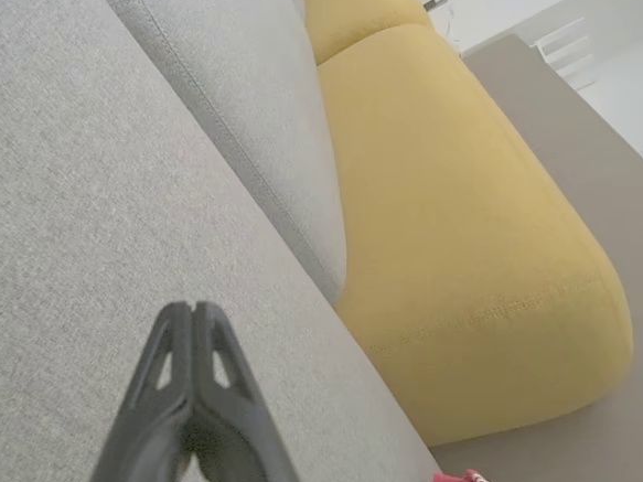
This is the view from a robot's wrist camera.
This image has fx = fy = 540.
The point at [538, 34] is how far from the camera (inches)? Tell me briefly.
Answer:
78.2 inches.
The point at [642, 239] is how far from the camera (inches)? Tell me briefly.
Answer:
46.1 inches.
The point at [130, 170] is how far from the camera (inches)? Tell me briefly.
Answer:
11.1 inches.
The point at [49, 130] is how far from the camera (inches)? Tell me briefly.
Answer:
9.0 inches.
The point at [0, 342] is how far from the camera (inches)? Tell me briefly.
Answer:
6.3 inches.
The point at [173, 398] is how far from the camera (inches)? Tell me briefly.
Answer:
2.9 inches.
Estimate the camera's range to the point at [322, 250]. Give it in inches. Answer in a sentence.
Answer:
It's about 31.3 inches away.
how far the point at [538, 34] from the point at [130, 170]
Give it in inches. Tell me briefly.
Answer:
About 78.1 inches apart.
